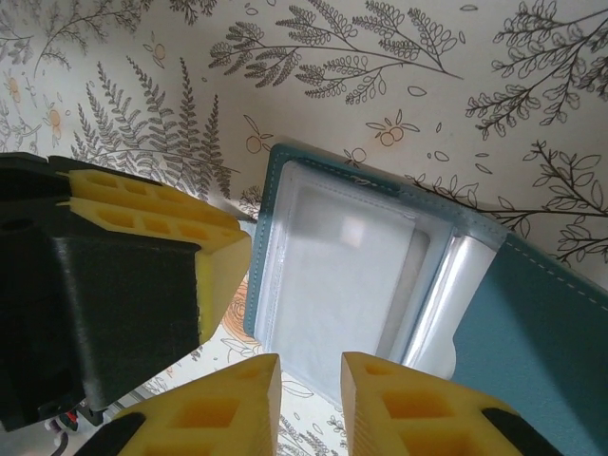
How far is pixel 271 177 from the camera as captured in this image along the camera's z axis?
16.3 cm

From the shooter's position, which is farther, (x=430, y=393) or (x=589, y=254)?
(x=589, y=254)

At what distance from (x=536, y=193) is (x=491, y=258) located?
0.080 feet

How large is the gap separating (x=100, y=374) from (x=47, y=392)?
0.73 inches

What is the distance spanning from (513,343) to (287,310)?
9.4 centimetres

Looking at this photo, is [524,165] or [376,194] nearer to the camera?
[524,165]

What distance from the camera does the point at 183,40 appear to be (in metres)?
0.175

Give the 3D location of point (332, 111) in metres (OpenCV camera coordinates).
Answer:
(0.010, -0.045, 0.144)

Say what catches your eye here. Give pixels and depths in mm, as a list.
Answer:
- teal bifold [541,332]: 103 mm

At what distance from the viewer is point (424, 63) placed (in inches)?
4.81

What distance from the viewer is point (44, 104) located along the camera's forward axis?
26.1 cm

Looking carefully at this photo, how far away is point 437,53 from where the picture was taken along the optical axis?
119 mm

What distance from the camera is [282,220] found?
0.159 meters

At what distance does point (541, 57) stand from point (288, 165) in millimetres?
92

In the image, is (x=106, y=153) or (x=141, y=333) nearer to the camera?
(x=141, y=333)

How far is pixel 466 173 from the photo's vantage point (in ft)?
0.406

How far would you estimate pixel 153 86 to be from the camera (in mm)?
195

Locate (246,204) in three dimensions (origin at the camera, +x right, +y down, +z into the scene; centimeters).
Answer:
(-2.9, -1.1, 18.1)
